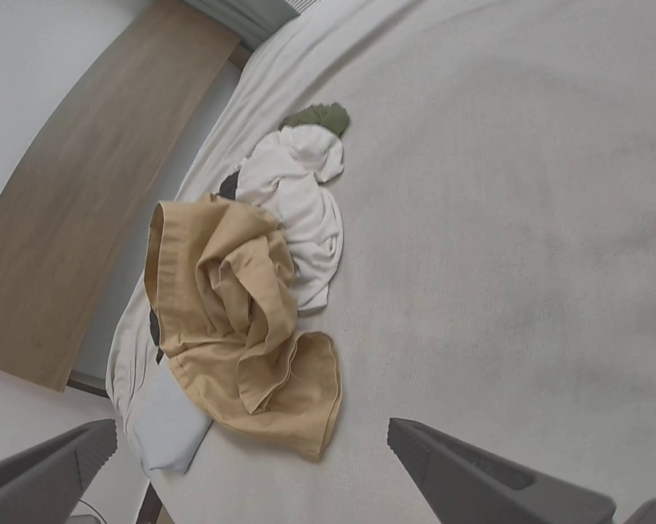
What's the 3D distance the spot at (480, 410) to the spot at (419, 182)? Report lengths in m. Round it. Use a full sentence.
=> The distance of the spot at (480, 410) from the spot at (419, 182) is about 0.20m.
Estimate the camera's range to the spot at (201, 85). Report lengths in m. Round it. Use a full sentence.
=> From where the picture was taken, the spot at (201, 85) is about 0.92m away.
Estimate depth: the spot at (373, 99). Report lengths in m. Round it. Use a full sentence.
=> Seen from the camera, the spot at (373, 99) lies at a depth of 0.38m.
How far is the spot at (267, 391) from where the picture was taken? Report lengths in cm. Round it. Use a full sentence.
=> Looking through the camera, the spot at (267, 391) is about 24cm away.
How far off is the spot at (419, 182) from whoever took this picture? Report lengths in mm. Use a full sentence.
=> The range from the camera to the spot at (419, 182) is 282mm.
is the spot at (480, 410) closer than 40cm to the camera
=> Yep
